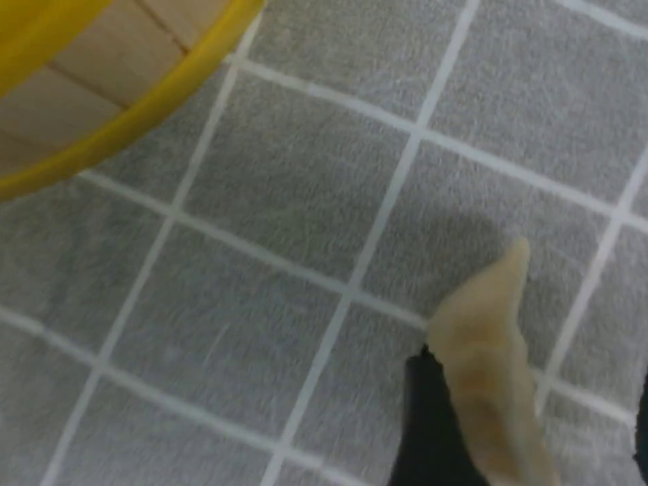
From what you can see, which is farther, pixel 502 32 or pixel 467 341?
pixel 502 32

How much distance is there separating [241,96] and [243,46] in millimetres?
13

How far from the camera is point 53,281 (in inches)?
5.90

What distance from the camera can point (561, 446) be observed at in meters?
0.137

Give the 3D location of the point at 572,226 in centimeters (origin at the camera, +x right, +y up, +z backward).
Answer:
(5.6, 0.4, -14.0)

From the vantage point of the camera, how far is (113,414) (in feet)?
0.474

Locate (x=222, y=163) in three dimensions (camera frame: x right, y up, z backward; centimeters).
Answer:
(-2.5, 2.0, -14.9)

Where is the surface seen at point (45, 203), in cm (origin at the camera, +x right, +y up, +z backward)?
(-7.0, 1.0, -15.2)

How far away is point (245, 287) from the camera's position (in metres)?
0.145

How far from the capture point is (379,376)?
14.1 centimetres

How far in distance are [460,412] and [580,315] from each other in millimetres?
38

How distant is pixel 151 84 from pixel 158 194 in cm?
2.7

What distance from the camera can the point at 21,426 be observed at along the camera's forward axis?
147 millimetres

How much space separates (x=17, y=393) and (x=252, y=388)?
59 mm

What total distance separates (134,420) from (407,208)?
0.268ft

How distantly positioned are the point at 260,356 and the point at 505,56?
0.090 meters

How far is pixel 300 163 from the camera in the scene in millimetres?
146

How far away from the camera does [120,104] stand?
135mm

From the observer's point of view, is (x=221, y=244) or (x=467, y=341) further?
(x=221, y=244)

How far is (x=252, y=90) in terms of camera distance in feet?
0.492
